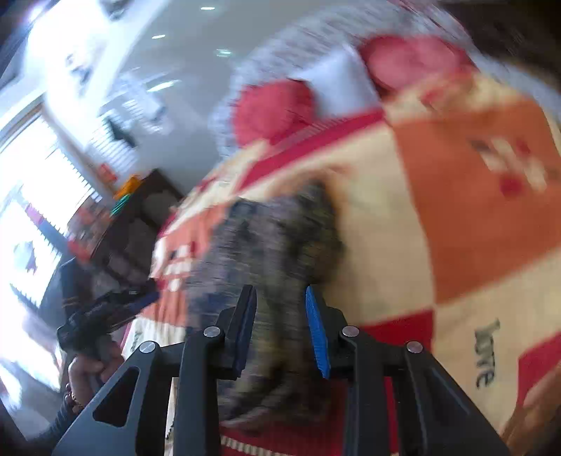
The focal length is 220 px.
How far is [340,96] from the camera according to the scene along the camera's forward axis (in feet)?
1.865

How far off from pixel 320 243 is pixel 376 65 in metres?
0.736

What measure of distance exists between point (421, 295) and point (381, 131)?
205 millimetres

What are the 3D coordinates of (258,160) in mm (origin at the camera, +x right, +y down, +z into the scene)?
(-48, -160, 438)

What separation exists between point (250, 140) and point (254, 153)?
0.288 metres

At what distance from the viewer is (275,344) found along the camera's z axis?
136 millimetres

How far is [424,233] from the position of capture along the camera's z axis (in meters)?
0.164

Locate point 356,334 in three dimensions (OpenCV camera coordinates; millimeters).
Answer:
(29, 38, 73)

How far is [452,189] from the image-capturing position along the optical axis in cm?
15.9

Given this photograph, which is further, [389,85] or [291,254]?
[389,85]

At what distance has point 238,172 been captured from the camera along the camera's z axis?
459mm

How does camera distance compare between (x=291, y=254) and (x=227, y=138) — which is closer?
(x=291, y=254)

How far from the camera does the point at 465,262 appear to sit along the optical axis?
0.127 m

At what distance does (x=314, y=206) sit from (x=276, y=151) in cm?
24.1

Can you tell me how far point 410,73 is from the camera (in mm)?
432

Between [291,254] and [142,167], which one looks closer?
[291,254]

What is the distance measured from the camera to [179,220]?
529mm

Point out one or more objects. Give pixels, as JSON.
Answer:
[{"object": "garment", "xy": [274, 246]}]
